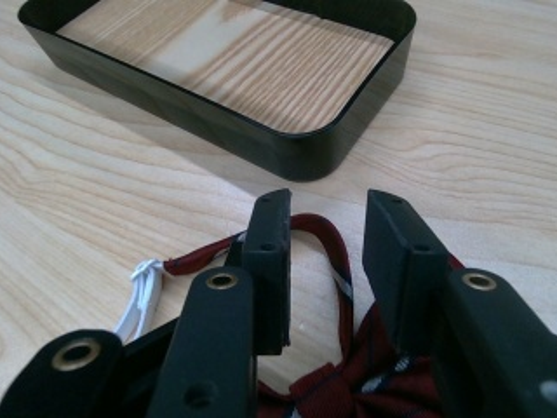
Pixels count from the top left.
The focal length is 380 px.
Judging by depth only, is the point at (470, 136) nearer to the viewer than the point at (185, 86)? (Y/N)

Y.

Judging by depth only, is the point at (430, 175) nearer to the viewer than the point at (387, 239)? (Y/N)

N.

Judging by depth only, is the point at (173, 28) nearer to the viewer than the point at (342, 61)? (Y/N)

N.

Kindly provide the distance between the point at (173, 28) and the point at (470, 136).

~17.3 cm.

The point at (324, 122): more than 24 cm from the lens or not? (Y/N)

N.

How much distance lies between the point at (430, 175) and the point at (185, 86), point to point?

~12.6 cm.

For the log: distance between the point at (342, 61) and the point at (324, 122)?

~4.2 cm.

